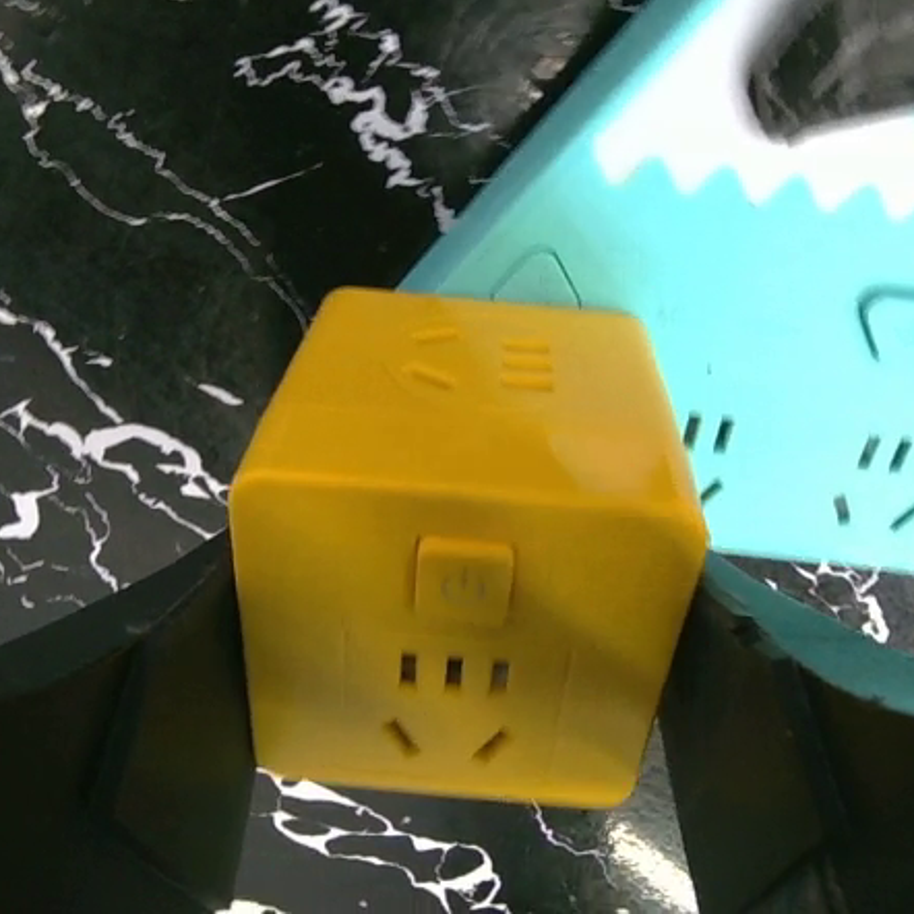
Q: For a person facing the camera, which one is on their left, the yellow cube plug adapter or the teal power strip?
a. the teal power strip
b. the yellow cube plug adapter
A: a
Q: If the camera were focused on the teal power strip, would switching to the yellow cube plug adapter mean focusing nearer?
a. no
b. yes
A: b
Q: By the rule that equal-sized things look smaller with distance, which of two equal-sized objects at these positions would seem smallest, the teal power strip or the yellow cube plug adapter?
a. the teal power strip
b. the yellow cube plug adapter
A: a
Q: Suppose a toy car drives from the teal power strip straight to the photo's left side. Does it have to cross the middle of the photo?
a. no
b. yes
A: b
